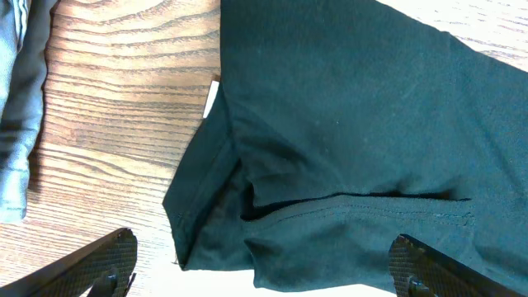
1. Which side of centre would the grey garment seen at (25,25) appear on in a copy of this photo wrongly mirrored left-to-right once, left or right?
right
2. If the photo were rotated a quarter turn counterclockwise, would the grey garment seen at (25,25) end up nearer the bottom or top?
bottom
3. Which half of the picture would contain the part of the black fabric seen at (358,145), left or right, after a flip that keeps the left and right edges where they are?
right
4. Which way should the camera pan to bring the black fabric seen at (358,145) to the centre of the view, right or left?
right
